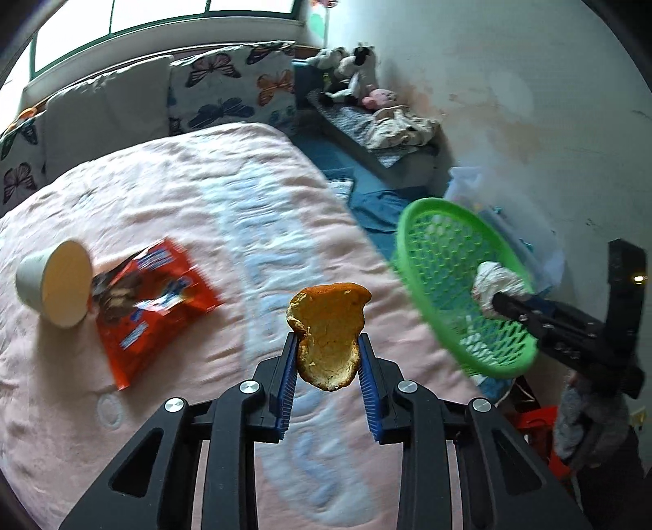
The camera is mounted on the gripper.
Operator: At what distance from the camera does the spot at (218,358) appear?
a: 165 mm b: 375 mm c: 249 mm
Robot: a
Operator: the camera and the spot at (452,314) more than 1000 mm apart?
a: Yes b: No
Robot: b
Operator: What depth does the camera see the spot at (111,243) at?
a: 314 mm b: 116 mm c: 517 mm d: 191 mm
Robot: d
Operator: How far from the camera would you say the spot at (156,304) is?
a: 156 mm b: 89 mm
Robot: a
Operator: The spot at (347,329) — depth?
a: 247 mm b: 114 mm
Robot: b
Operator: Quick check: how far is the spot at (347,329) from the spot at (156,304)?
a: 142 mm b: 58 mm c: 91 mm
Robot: a
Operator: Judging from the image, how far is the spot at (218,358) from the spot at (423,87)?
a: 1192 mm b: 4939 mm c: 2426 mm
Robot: a
